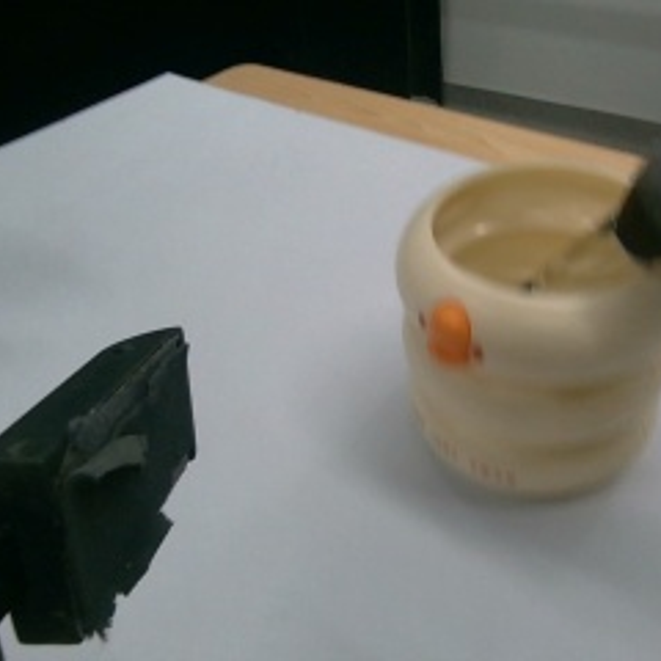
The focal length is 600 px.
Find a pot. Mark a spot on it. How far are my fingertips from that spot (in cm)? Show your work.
Where the fingertips would meet: at (434, 365), depth ≈ 11.2 cm
Pot: at (549, 373), depth ≈ 18.5 cm
Ahead = object depth − fingertip depth = 18.5 − 11.2 = 7.3 cm
Right of the fingertips ≈ 4.1 cm
Down from the fingertips ≈ 0.7 cm
Total distance = √(ahead² + right² + down²) = √(7.3² + 4.1² + 0.7²) = 8.4 cm
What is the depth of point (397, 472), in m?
0.253
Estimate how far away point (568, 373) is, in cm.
18.5
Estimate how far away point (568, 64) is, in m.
1.642
